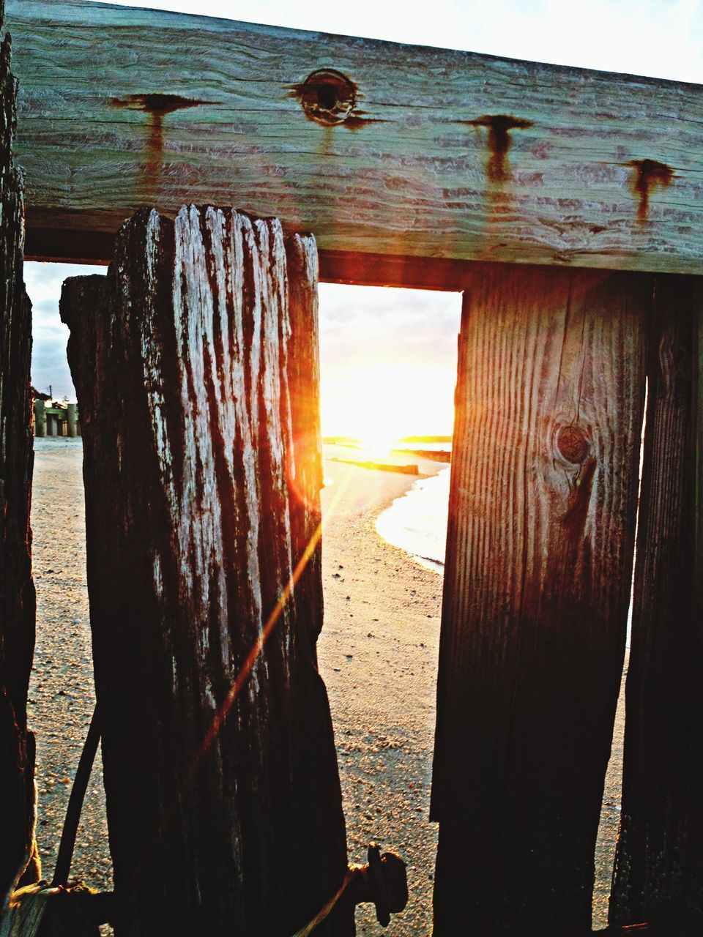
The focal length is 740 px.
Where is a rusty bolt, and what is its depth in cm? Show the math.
Pixel: (327, 96)
Endpoints: (307, 77), (348, 116)
Span in the image = sqrt((348 - 307)^2 + (116 - 77)^2) = 57 px
Physical span ≈ 5.0 cm
Distance = focal length * physical span / span in the image = 740 * 5.0 / 57 = 64.9 cm
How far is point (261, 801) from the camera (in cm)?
59.0
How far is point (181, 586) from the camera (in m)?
0.566
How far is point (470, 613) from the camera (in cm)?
75.4
